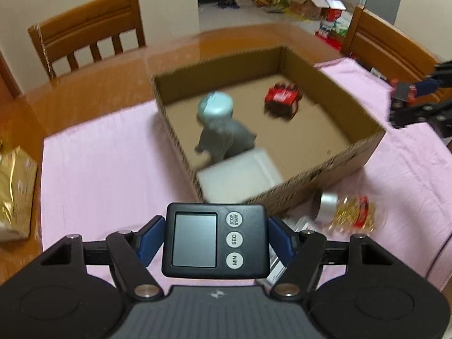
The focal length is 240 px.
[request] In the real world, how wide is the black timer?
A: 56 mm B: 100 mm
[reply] A: 56 mm
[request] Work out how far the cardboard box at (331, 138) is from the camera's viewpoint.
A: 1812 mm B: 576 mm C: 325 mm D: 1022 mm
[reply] C: 325 mm
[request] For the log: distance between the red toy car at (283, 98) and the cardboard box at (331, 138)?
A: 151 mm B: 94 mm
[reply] B: 94 mm
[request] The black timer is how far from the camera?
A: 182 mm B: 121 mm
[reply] B: 121 mm
